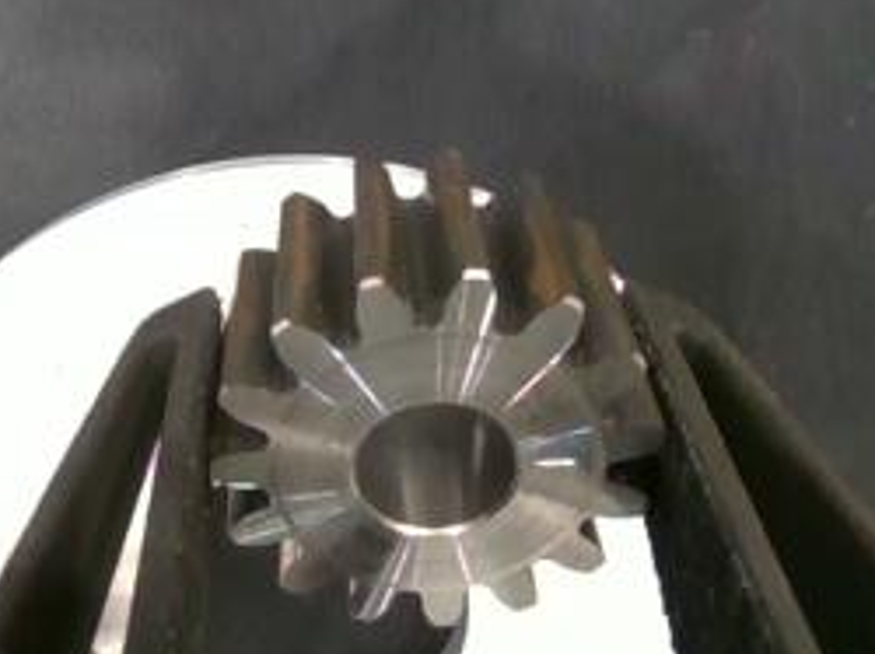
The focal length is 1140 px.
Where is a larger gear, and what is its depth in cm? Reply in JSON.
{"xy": [439, 389], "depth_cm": 10.1}
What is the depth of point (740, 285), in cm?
15.9
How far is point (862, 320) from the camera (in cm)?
16.0
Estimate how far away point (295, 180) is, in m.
0.15
